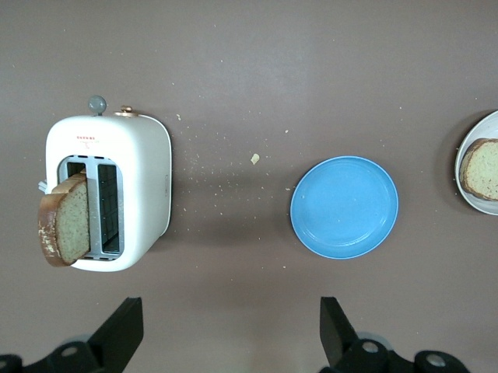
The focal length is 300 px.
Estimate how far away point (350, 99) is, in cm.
52.9
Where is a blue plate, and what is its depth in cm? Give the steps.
Position in the image: (345, 200)
Endpoints: (295, 232), (393, 183)
Span in pixels = √((393 − 295)² + (232 − 183)²) = 110 px
Physical span ≈ 19.9 cm
Depth = focal length × physical span ÷ span in pixels = 300 × 19.9 ÷ 110 = 54.3 cm
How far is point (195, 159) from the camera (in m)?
0.56
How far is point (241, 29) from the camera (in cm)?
50.3
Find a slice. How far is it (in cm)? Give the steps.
Position in the image: (63, 214)
Endpoints: (62, 182), (65, 265)
Span in pixels = √((65 − 62)² + (265 − 182)²) = 83 px
Physical span ≈ 10.4 cm
Depth = focal length × physical span ÷ span in pixels = 300 × 10.4 ÷ 83 = 37.6 cm
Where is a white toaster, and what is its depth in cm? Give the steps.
Position in the image: (123, 148)
Endpoints: (106, 271), (109, 116)
Span in pixels = √((109 − 106)² + (271 − 116)²) = 155 px
Physical span ≈ 22.0 cm
Depth = focal length × physical span ÷ span in pixels = 300 × 22.0 ÷ 155 = 42.6 cm
